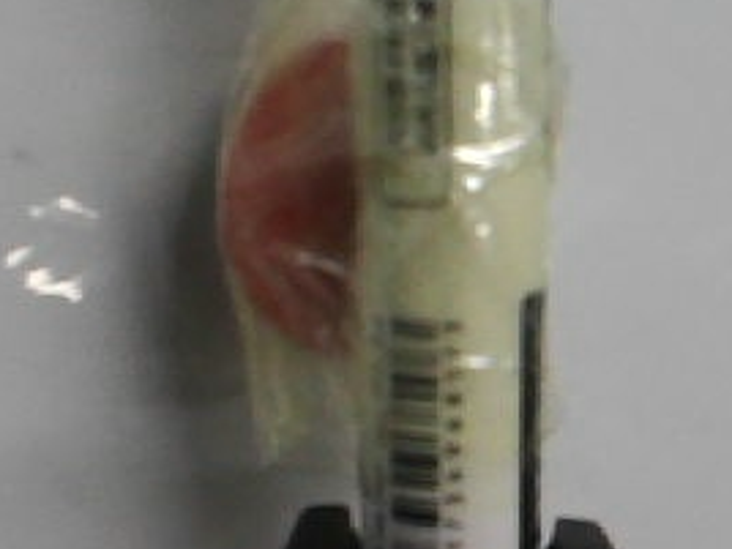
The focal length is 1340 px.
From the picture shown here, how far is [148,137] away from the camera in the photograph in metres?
0.131

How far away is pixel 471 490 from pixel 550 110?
0.029m

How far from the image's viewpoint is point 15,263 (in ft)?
0.423

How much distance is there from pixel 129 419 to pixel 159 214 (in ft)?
0.066

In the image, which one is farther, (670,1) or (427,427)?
(670,1)

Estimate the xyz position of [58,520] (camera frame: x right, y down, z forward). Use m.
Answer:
(-0.029, 0.024, 0.133)

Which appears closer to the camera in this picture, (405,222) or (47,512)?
(405,222)

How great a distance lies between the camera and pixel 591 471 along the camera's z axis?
0.151 meters

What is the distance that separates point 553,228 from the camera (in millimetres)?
145

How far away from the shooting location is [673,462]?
15.4 centimetres

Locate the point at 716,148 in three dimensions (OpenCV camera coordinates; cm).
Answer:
(4.0, -1.4, 15.0)

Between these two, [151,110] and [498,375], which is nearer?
[498,375]

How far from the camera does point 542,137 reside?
0.326 feet

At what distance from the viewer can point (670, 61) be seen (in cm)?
14.7

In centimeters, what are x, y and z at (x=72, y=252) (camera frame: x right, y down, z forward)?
(-2.8, -0.2, 13.0)

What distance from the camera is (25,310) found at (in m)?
0.130

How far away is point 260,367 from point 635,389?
2.01 inches

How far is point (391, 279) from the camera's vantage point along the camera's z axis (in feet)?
0.328

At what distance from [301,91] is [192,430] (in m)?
0.041

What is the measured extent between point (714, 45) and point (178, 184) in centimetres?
6.2
